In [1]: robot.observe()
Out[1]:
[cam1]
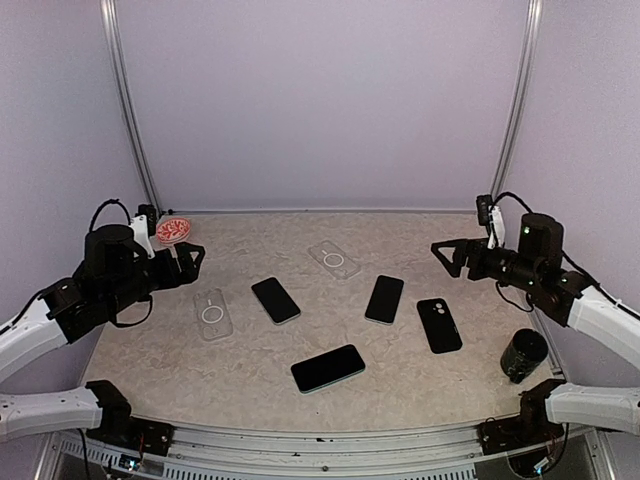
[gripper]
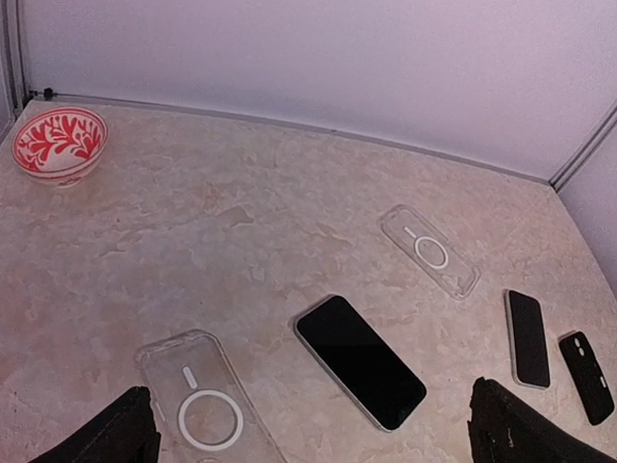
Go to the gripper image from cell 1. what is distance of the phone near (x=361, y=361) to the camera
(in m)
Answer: 0.355
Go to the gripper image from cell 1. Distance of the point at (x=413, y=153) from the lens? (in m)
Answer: 0.647
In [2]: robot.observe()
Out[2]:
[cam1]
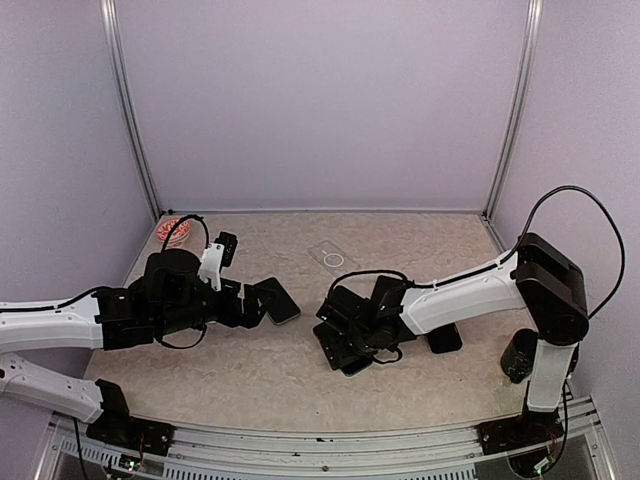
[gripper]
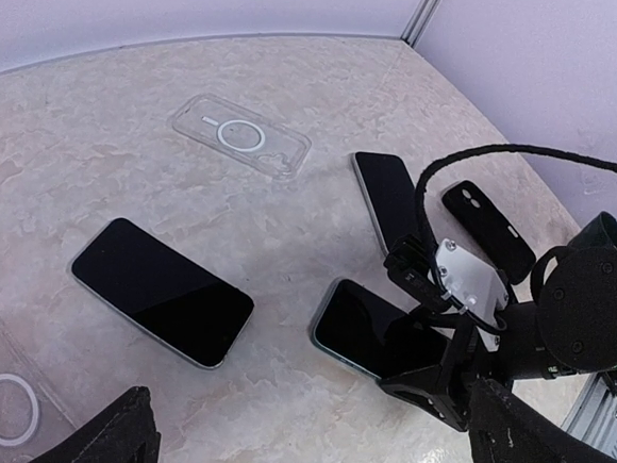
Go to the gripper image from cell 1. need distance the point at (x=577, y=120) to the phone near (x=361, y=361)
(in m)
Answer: 0.762
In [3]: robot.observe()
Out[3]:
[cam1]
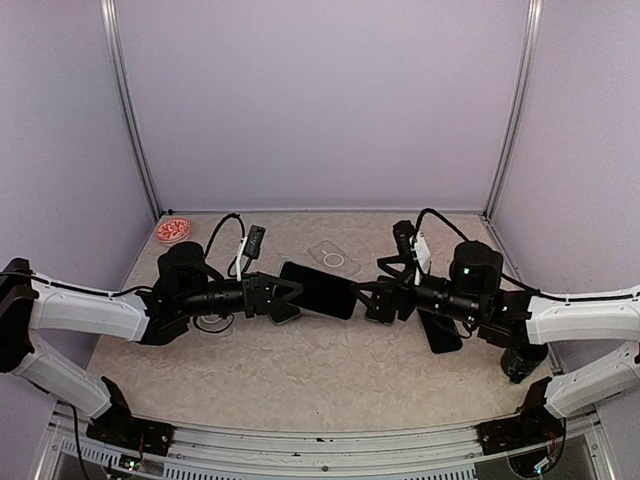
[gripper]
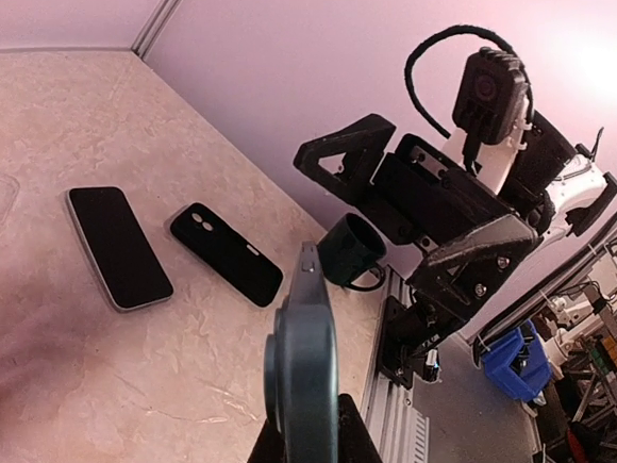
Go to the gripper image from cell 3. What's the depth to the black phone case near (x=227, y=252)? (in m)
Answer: 0.452
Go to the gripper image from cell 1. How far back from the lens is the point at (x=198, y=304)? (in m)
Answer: 0.348
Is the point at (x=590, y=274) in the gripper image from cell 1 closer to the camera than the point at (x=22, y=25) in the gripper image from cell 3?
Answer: no
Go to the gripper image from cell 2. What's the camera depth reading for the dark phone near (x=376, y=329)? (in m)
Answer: 0.322
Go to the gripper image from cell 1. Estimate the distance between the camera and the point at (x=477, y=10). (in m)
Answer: 0.475
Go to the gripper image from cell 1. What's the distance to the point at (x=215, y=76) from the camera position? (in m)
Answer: 0.520
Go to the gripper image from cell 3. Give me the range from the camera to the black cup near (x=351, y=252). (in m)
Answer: 0.550
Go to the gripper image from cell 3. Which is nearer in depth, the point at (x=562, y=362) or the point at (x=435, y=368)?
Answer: point at (x=435, y=368)
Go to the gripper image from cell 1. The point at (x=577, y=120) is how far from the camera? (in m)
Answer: 0.689
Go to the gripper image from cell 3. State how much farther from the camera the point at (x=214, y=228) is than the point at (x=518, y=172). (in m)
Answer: 0.219
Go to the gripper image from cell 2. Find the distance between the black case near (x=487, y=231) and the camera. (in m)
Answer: 0.444
